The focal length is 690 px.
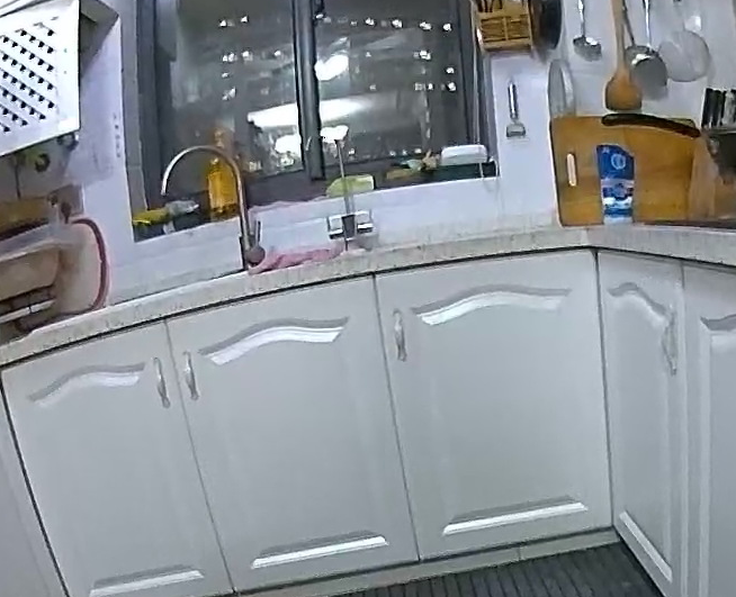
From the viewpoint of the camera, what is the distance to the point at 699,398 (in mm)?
946

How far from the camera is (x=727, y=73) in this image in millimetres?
1551

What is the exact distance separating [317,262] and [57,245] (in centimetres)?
94.3

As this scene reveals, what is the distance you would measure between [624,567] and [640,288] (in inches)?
25.64

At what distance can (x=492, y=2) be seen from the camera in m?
1.865

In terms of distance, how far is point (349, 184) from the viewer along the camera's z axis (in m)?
2.012

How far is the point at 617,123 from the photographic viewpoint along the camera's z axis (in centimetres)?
117.7

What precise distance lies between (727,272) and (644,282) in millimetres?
317

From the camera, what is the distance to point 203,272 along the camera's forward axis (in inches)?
78.87

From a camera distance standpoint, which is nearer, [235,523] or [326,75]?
[235,523]

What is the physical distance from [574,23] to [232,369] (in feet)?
3.862

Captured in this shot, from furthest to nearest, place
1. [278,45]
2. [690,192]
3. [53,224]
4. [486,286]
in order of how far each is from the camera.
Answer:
[278,45] → [53,224] → [690,192] → [486,286]

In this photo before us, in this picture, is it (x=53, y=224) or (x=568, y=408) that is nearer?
(x=568, y=408)

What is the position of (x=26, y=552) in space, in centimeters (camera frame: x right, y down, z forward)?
(-83.8, 50.0, 143.3)

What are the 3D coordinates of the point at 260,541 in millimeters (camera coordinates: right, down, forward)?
(-261, 533, 1520)

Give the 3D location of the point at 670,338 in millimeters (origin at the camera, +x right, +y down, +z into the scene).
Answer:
(476, 51, 1039)

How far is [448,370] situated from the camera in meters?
1.466

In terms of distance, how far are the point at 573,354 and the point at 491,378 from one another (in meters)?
0.185

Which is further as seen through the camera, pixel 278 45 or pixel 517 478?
pixel 278 45

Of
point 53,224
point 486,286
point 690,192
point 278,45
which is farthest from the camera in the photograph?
point 278,45

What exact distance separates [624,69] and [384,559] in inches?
52.74

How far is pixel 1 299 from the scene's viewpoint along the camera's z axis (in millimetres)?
1849

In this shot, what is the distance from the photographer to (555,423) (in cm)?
147.0
